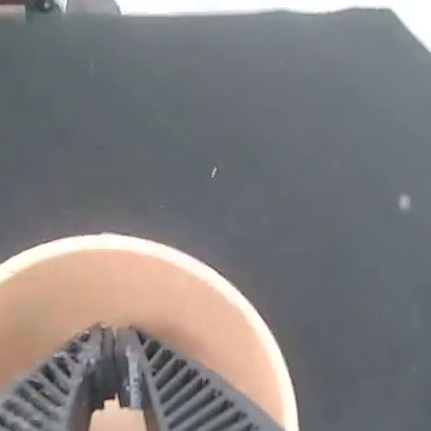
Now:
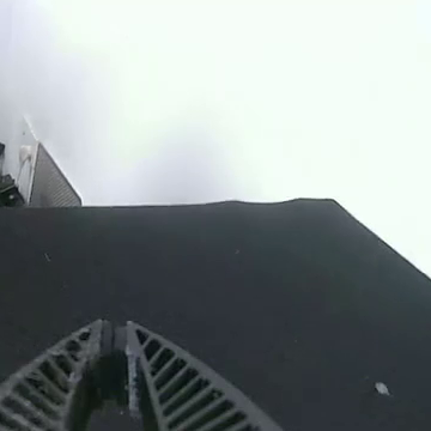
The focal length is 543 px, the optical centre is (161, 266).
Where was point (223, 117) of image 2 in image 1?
out of view
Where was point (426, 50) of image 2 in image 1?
out of view
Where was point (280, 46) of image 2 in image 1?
out of view
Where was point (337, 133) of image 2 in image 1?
out of view
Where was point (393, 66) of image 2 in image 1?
out of view
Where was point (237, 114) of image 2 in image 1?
out of view
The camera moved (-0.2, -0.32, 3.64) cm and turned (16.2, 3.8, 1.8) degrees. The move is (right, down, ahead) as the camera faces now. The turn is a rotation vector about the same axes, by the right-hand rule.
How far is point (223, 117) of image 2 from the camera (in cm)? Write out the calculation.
Same point in image 1: out of view, so can't triangulate
Depth by eye ≈ 64.7 cm
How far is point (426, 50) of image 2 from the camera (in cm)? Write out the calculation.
Same point in image 1: out of view, so can't triangulate
Depth by eye ≈ 44.6 cm
